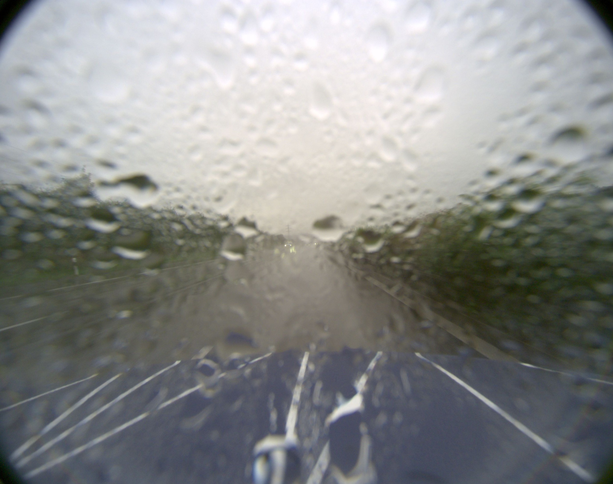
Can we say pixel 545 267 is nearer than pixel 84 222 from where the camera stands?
Yes

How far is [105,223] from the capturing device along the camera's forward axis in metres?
21.5

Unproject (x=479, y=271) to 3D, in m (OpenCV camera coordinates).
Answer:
(3.31, 0.51, 4.15)

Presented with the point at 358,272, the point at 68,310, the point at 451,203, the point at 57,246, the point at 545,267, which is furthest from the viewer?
the point at 57,246

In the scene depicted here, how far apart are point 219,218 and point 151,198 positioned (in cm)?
2742

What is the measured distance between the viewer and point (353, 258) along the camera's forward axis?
15.7 metres

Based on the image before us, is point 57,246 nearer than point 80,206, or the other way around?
point 57,246

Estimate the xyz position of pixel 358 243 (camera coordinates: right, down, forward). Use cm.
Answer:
(316, -6, 1329)

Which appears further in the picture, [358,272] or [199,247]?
[199,247]

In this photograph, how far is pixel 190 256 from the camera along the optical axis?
95.7 feet

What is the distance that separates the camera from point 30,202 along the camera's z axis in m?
15.7

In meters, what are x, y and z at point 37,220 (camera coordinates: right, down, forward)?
(-19.76, -1.74, 15.75)

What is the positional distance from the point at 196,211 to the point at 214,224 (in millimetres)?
5149

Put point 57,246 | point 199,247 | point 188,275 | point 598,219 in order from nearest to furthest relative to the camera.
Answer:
point 598,219 < point 188,275 < point 57,246 < point 199,247

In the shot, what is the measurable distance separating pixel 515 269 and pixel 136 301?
9.00 meters

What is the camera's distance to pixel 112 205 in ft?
80.2

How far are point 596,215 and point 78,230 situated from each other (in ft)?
93.8

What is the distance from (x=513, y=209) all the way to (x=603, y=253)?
1.05 meters

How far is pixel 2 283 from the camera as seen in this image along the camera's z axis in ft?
34.3

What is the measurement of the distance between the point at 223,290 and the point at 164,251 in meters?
22.3

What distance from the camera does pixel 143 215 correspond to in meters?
25.6

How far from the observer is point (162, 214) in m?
29.1

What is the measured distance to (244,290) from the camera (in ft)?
25.4
